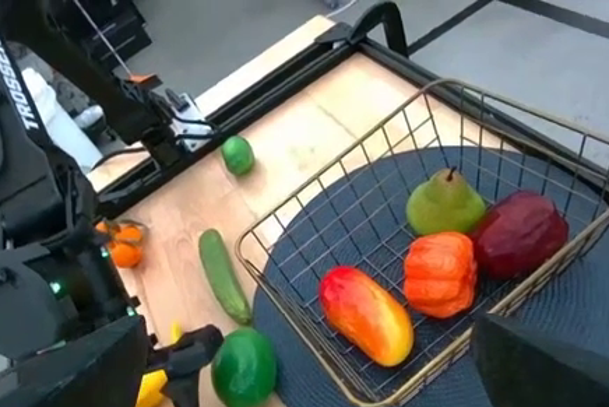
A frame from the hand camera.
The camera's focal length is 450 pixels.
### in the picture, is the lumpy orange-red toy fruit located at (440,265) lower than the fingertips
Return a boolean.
False.

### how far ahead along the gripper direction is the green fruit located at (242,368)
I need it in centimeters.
Around 28.0 cm forward.

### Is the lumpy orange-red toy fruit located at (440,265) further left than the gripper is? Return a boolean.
false

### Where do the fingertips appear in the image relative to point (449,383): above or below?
The fingertips appear above point (449,383) in the image.

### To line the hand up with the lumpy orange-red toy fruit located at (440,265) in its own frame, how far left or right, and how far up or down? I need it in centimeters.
Move the gripper 14.4 cm right and 9.3 cm down.

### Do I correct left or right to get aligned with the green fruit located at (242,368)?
Left.

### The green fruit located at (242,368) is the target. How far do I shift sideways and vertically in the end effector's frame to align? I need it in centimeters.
Aligning the claw with the green fruit located at (242,368) in the tool frame takes 3.3 cm left and 20.5 cm down.

